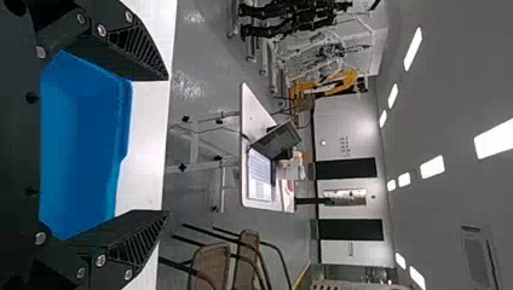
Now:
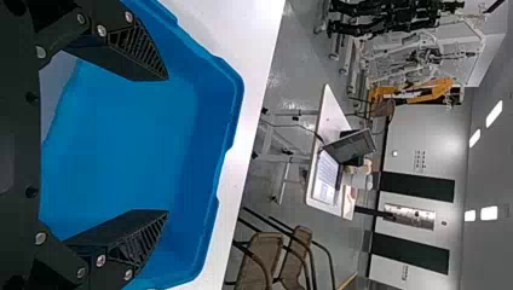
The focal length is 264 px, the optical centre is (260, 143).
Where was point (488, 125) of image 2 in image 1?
[390, 106]
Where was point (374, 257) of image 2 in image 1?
[323, 243]
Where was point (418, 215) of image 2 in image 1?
[352, 195]
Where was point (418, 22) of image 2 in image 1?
[319, 21]
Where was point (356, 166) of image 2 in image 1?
[287, 159]
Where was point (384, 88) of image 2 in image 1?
[302, 85]
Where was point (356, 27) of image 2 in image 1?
[267, 29]
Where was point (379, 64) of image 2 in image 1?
[294, 63]
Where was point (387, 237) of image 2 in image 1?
[330, 221]
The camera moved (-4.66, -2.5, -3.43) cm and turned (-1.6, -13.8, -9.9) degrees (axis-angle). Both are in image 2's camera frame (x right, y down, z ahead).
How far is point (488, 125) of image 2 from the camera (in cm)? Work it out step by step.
Match in image 1: (390, 106)
Lens distortion: small
With the camera's turn undone = (390, 106) rotated by (1.6, 13.8, 9.9) degrees = (488, 125)
Shift in x = 488 − 488 = 0 px, too small to triangulate
Estimated depth ≈ 647.2 cm
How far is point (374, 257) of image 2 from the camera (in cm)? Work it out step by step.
Match in image 1: (323, 243)
Lens distortion: small
With the camera's turn undone = (323, 243) rotated by (1.6, 13.8, 9.9) degrees = (375, 258)
Shift in x = 375 − 374 = 1 px, too small to triangulate
Estimated depth ≈ 862.8 cm
